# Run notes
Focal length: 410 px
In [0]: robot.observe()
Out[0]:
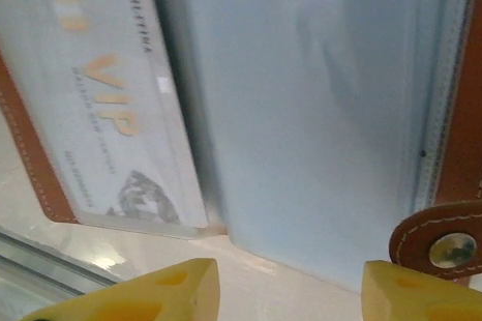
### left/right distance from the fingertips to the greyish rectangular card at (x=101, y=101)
Left by 5.9 cm

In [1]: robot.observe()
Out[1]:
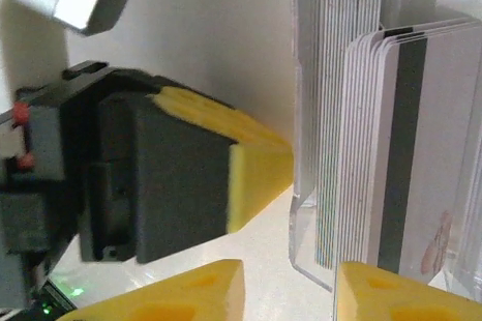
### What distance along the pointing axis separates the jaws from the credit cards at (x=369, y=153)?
2.2 cm

